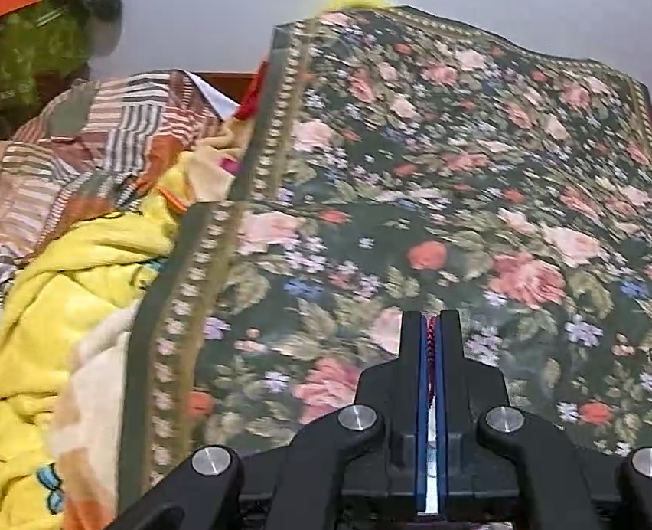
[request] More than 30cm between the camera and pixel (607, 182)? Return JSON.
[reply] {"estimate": true}
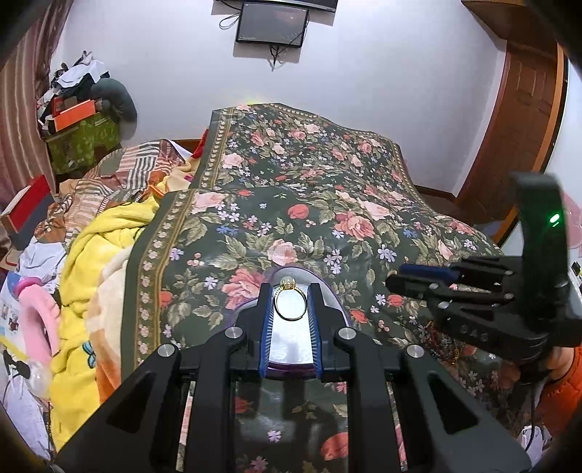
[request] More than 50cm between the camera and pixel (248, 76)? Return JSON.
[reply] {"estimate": true}
